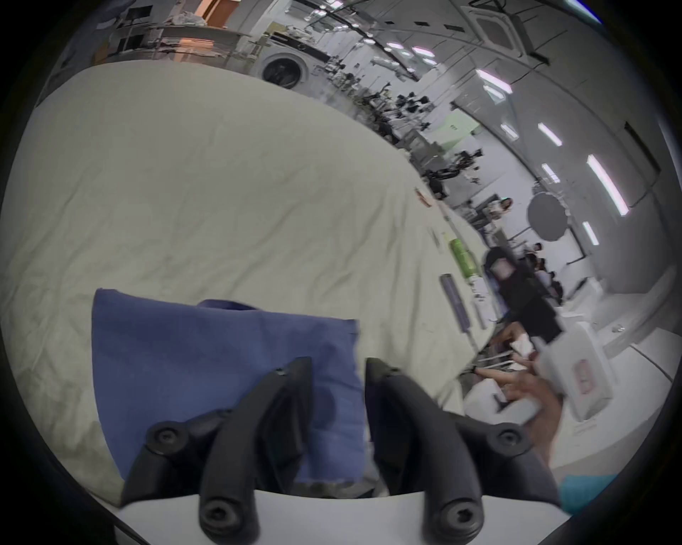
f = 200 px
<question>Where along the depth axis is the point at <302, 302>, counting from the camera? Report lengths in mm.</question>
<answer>231 mm</answer>
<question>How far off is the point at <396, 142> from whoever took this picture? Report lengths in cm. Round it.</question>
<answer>414 cm</answer>
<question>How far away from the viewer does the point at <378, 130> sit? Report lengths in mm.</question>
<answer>3947 mm</answer>
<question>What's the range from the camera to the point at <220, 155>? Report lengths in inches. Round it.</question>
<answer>10 in</answer>
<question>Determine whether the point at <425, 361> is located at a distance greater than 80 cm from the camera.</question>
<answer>No</answer>
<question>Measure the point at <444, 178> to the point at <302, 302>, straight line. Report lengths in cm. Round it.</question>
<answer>464 cm</answer>
